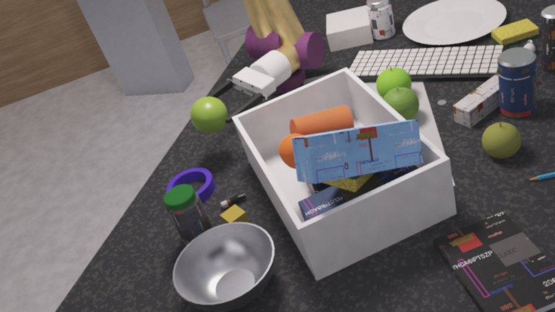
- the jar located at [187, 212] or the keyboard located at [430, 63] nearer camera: jar
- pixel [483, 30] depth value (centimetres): 138
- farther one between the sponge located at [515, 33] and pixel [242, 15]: pixel [242, 15]
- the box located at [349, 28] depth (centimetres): 149
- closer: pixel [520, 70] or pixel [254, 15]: pixel [520, 70]
